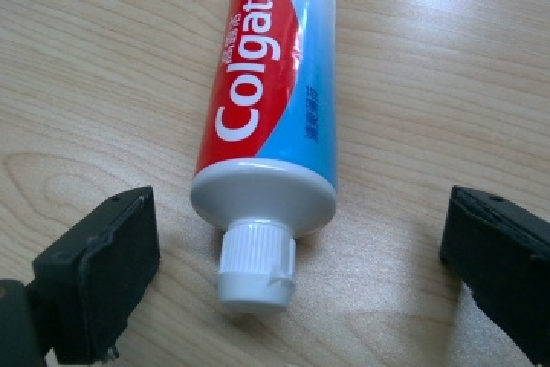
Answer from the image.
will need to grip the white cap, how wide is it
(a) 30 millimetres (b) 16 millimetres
b
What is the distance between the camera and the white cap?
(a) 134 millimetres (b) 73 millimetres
b
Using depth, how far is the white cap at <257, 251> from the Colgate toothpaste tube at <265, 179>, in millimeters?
16 millimetres
